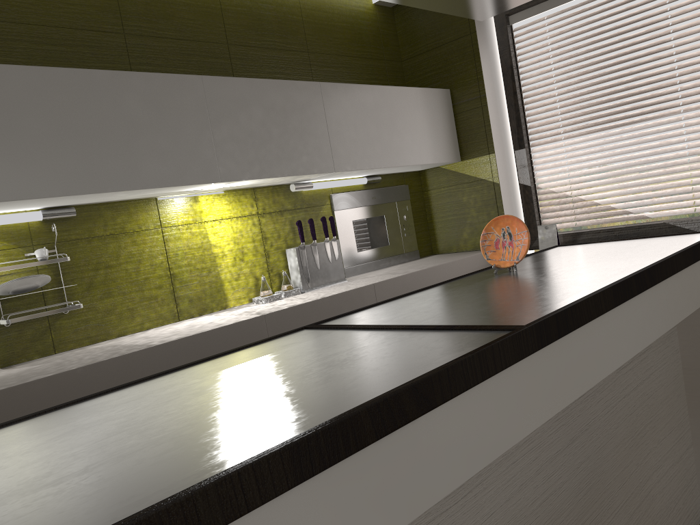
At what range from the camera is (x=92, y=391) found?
6.26ft

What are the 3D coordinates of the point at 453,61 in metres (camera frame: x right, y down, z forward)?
(0.61, -1.18, 3.57)

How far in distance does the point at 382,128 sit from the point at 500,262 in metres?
1.34

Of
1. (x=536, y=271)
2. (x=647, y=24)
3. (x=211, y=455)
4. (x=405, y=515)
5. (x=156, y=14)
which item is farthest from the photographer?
(x=647, y=24)

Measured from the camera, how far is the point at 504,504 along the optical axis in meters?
1.43

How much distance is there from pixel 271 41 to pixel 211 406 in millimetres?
2524

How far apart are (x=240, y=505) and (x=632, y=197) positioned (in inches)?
119

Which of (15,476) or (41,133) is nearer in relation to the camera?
(15,476)

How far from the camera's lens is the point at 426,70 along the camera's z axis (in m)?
3.72

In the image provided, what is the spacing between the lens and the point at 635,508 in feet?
6.40

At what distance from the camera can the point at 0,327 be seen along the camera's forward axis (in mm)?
2153

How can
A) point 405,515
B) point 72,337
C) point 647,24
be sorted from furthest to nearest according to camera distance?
point 647,24, point 72,337, point 405,515

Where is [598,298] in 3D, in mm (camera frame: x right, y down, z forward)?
(567, 82, 1382)

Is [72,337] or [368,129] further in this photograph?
[368,129]

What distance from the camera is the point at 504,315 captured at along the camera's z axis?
4.36 ft

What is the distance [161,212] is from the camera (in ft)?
8.58

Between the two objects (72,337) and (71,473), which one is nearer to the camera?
(71,473)

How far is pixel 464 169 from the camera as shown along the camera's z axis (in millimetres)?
3643

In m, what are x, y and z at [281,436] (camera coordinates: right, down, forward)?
(-0.09, 0.23, 0.79)

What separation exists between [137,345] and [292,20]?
196 centimetres

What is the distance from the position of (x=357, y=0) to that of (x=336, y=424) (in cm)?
330

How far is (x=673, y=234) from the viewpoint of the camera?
2.30 metres

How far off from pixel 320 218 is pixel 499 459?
1.84m
